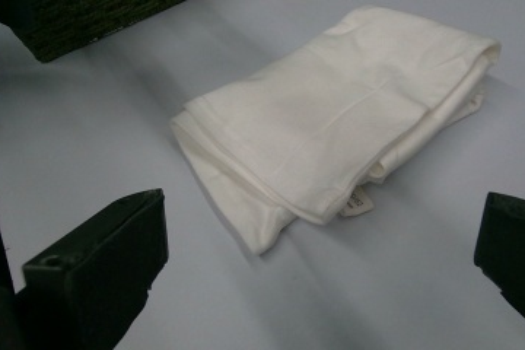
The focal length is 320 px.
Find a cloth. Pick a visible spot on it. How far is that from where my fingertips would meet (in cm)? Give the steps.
Where the fingertips would meet: pixel (313, 193), depth ≈ 11.2 cm
Cloth: pixel (337, 121), depth ≈ 20.8 cm
Ahead = object depth - fingertip depth = 20.8 - 11.2 = 9.6 cm
Right of the fingertips ≈ 2.3 cm
Down from the fingertips ≈ -4.1 cm
Distance = √(ahead² + right² + down²) = √(9.6² + 2.3² + (-4.1)²) = 10.7 cm
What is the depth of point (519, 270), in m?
0.075
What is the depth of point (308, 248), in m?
0.191
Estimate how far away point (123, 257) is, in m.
0.061
